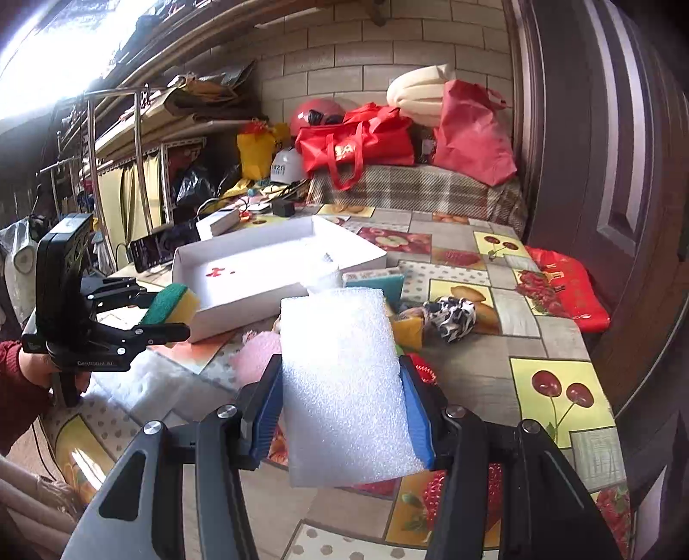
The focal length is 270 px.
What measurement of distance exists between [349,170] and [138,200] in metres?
1.205

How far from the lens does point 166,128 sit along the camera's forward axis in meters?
0.773

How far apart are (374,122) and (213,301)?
2.365ft

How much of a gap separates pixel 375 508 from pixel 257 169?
1184mm

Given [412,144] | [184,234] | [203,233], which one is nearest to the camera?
[184,234]

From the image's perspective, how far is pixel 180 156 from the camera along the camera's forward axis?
102.8cm

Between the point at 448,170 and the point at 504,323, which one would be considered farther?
the point at 448,170

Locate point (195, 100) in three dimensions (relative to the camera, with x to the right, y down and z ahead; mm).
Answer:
(-578, -761, 731)

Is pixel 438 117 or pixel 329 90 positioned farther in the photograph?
pixel 329 90

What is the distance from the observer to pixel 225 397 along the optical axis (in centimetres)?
22.1

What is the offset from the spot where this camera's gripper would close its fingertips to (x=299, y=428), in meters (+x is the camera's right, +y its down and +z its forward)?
(-0.018, 0.017, -0.035)

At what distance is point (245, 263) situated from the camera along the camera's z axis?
454 millimetres

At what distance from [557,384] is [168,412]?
0.395 meters

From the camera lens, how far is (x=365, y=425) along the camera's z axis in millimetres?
93

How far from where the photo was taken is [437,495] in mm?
138

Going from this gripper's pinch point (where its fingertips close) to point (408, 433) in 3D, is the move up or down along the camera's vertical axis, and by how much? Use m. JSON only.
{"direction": "down", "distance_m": 0.018}

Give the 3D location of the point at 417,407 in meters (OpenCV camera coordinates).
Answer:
(0.026, 0.039, 0.081)

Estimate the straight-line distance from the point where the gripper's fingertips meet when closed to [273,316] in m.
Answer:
0.216

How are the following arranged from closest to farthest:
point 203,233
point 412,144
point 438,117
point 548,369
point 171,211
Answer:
point 548,369 → point 203,233 → point 438,117 → point 412,144 → point 171,211

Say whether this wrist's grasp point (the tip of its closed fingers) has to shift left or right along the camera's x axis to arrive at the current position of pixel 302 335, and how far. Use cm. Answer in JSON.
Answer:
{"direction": "left", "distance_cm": 1.9}

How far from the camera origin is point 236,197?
3.554 feet

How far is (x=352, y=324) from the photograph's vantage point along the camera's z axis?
0.121 m

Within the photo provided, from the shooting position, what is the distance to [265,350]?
0.716ft

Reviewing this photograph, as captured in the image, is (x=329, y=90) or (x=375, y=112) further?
(x=329, y=90)

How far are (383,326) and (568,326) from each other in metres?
0.328

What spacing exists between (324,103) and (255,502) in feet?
3.777

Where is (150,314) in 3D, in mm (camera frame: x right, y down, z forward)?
(-176, 20, 199)
